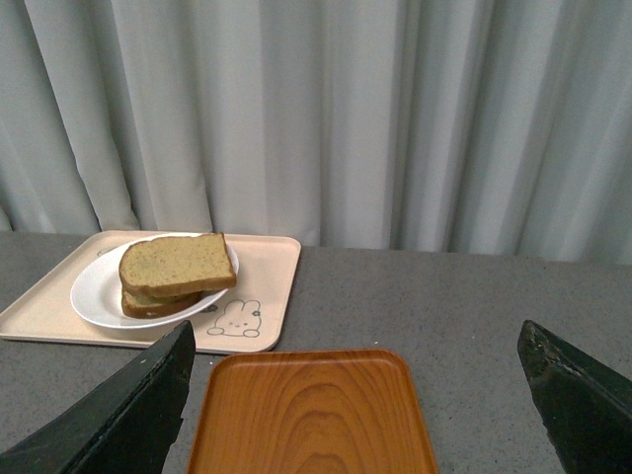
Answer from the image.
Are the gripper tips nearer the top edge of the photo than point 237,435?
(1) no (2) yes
(2) yes

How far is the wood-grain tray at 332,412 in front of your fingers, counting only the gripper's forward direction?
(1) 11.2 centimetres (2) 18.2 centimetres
(2) 18.2 centimetres

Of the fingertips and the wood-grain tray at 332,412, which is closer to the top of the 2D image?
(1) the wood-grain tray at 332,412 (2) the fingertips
(2) the fingertips

